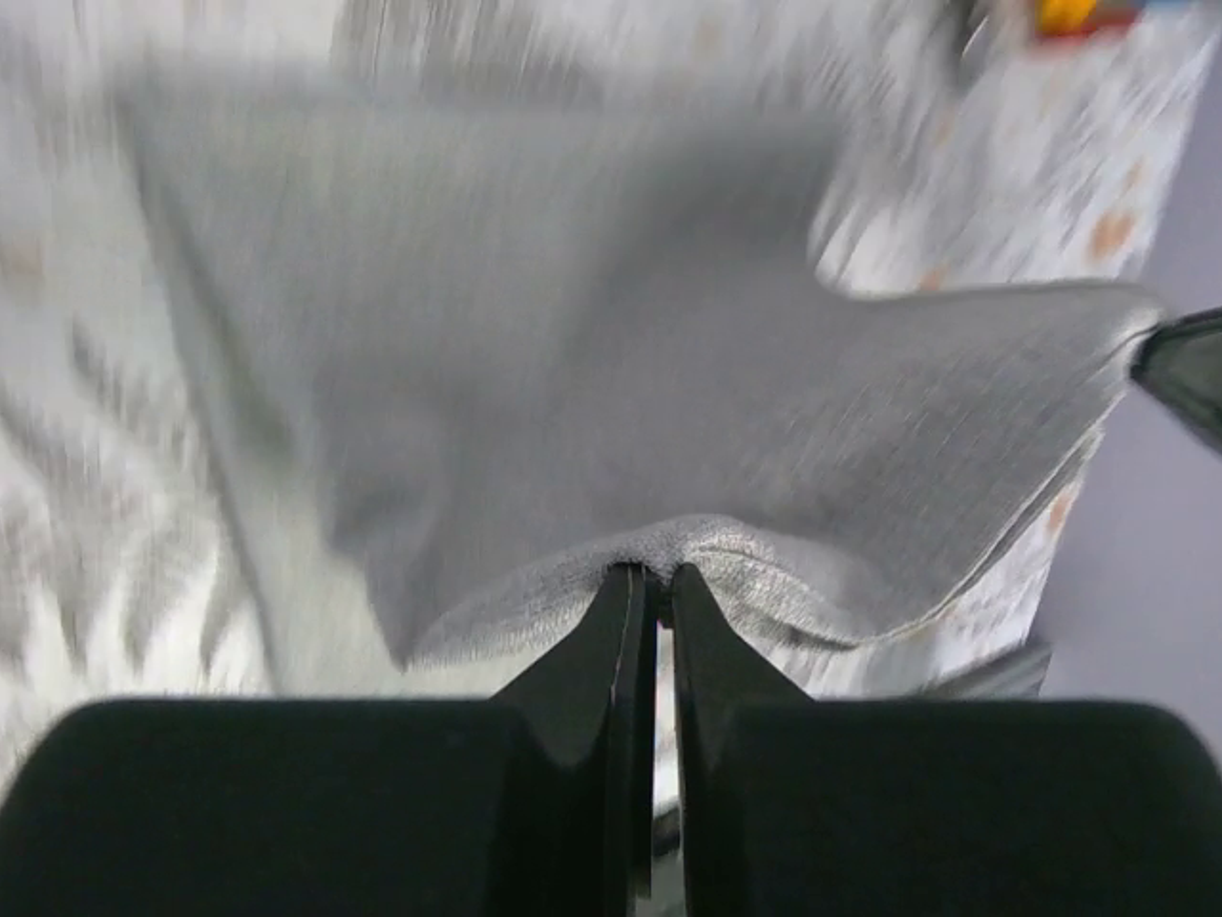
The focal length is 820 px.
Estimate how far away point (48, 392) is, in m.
0.189
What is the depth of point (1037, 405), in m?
0.230
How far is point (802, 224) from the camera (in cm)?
35.8
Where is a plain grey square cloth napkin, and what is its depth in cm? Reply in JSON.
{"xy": [575, 383], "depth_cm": 28.1}
